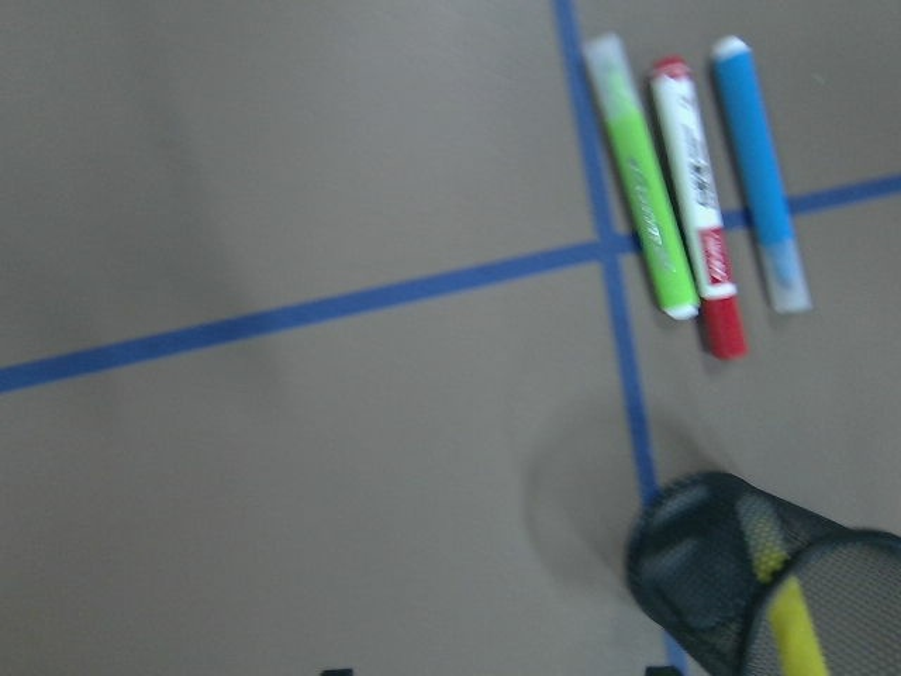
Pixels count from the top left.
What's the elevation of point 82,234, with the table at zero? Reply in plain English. Its height is 0.0 centimetres.
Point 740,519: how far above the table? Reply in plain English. It's 3.0 centimetres up.
